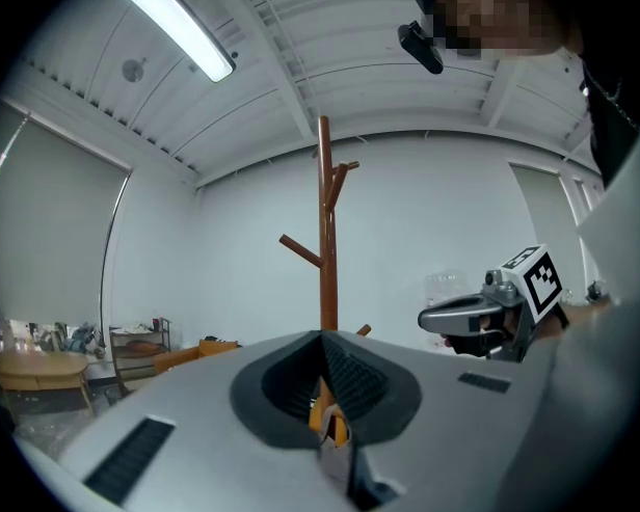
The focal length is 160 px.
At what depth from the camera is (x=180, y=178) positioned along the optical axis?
1639 mm

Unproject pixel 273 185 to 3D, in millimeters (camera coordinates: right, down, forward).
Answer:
(-511, -786, 1615)

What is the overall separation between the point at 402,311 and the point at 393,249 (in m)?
0.47

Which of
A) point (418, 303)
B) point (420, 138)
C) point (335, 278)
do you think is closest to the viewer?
point (335, 278)

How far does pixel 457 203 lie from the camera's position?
1.07 metres

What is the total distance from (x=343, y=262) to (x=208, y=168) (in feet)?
7.61

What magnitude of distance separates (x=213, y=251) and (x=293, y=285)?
1141 mm

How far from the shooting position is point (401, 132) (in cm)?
134.4

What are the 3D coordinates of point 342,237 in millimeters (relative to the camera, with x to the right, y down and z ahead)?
(185, -155, 1280)

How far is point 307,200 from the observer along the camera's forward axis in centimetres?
145.0

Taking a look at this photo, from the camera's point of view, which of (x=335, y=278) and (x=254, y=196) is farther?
(x=254, y=196)

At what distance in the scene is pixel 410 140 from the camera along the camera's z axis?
1.30 m

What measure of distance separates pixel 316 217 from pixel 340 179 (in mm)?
1154

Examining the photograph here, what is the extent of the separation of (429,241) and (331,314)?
1.19 meters

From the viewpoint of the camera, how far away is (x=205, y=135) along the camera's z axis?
50.91 inches

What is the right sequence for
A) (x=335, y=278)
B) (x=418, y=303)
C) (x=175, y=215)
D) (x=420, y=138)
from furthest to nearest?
(x=175, y=215), (x=420, y=138), (x=418, y=303), (x=335, y=278)

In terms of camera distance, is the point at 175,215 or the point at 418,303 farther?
the point at 175,215

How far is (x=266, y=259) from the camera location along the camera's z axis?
4.699ft

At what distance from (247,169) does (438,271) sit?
2376 mm

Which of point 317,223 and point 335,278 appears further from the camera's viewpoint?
point 317,223

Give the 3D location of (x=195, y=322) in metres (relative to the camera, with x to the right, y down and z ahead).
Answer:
(-1.512, 0.813, 1.530)

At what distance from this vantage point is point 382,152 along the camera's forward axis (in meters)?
1.35

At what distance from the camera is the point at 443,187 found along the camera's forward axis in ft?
3.70
